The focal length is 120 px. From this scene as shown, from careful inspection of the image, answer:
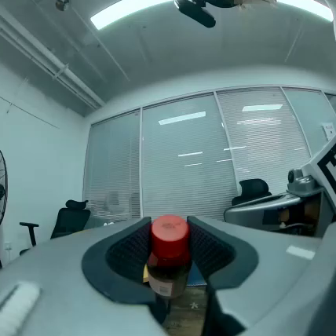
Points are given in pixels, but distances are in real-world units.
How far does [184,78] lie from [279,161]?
6.012 ft

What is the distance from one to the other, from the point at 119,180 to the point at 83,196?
79.1cm

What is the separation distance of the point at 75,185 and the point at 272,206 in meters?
2.285

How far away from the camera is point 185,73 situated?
164.4 centimetres

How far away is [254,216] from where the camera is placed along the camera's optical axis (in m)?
0.117

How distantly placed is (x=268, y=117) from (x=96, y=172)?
8.554ft

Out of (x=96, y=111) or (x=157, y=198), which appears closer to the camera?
(x=157, y=198)

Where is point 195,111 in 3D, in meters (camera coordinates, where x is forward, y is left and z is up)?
(1.485, -0.380, 0.777)

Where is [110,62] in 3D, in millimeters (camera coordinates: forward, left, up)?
(1809, 1228, 2199)

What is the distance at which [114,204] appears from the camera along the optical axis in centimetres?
152.2

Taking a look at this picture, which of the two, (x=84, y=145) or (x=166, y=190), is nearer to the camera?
(x=166, y=190)

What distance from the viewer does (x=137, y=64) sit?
1.926 meters

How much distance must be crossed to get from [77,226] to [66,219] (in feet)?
0.776

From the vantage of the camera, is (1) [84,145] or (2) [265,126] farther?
(1) [84,145]

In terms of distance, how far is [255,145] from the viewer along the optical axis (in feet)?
3.929

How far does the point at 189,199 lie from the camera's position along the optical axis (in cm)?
129.2

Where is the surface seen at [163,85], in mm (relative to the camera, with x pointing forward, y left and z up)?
(1702, 76, 1354)

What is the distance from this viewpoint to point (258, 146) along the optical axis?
3.885 ft

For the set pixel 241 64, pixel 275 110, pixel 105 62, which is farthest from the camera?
pixel 105 62

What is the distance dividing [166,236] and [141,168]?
1445 millimetres

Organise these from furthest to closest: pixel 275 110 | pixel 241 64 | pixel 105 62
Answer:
pixel 105 62
pixel 241 64
pixel 275 110

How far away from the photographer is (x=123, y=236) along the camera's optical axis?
74 millimetres

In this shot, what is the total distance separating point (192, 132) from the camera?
1436mm
